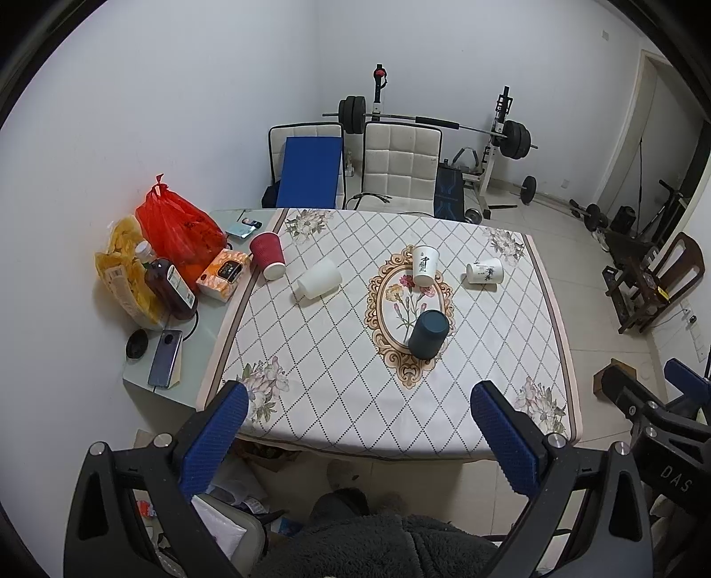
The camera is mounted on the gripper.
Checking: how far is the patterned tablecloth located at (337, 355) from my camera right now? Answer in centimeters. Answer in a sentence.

The depth of the patterned tablecloth located at (337, 355) is 57.0 cm.

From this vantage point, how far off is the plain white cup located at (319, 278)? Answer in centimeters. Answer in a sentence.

The distance between the camera and the plain white cup located at (319, 278) comes out to 63.3 cm.

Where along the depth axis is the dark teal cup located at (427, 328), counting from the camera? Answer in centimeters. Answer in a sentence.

In camera coordinates, the dark teal cup located at (427, 328) has a depth of 48.8 cm.

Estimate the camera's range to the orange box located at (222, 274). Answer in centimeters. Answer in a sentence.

Along the camera's viewing axis, the orange box located at (222, 274) is 63.9 cm out.

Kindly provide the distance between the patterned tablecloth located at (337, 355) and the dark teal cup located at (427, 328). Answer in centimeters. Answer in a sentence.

The estimated distance from the dark teal cup located at (427, 328) to the patterned tablecloth located at (337, 355) is 19.9 cm.

